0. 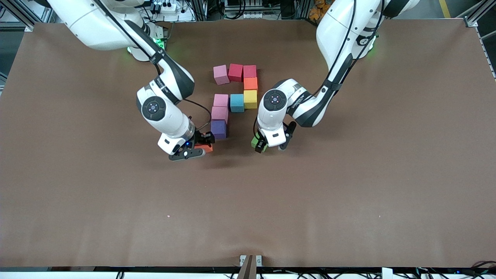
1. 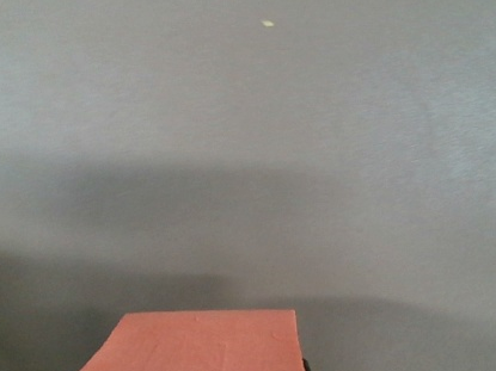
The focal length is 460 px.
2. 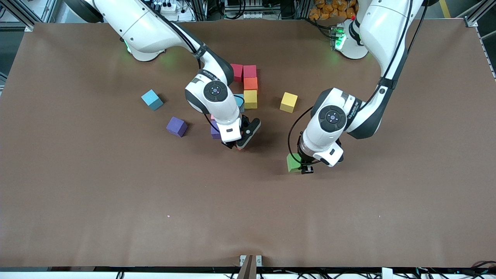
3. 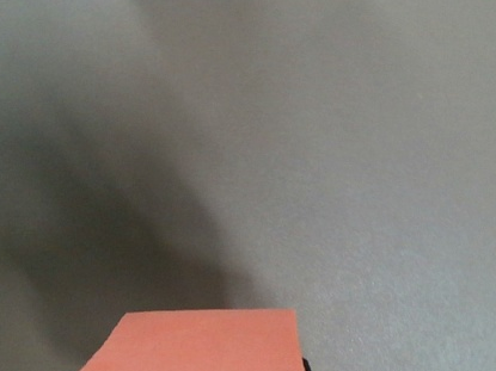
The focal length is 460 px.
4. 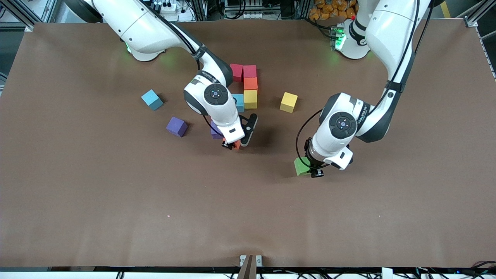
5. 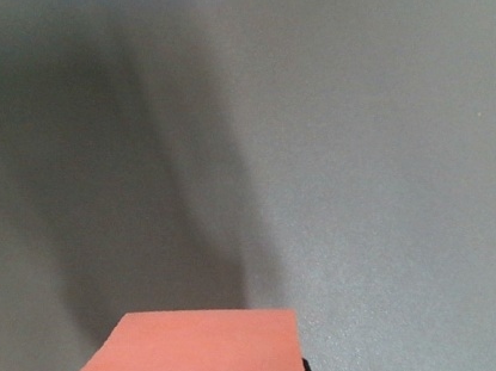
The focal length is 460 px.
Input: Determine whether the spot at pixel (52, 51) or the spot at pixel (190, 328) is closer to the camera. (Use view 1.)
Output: The spot at pixel (190, 328)
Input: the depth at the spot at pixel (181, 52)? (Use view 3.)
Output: 9.1 in
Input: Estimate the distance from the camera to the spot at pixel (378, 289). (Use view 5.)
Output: 8.5 in
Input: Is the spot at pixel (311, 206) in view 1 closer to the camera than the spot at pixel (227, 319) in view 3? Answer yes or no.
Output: No
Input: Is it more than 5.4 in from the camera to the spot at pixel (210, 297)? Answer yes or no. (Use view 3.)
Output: Yes
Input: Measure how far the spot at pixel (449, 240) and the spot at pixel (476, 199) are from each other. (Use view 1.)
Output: 0.9 in
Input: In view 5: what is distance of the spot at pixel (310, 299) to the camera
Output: 8.5 in
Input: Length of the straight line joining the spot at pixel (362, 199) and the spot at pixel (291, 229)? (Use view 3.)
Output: 1.5 in
